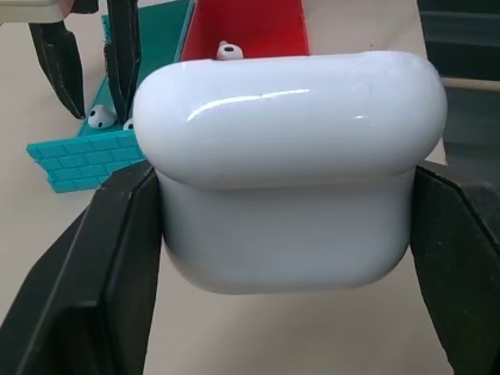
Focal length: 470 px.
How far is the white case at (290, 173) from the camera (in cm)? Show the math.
Physical size ~ 4.4 cm
Endpoints: (159, 180), (414, 167)
Size in pixels = sqrt((414 - 159)**2 + (180 - 167)**2) = 255 px
Distance = focal length * physical size / size in pixels = 470 * 4.4 / 255 = 8.1 cm
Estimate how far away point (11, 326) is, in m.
0.061
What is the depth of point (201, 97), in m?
0.072
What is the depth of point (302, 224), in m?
0.086
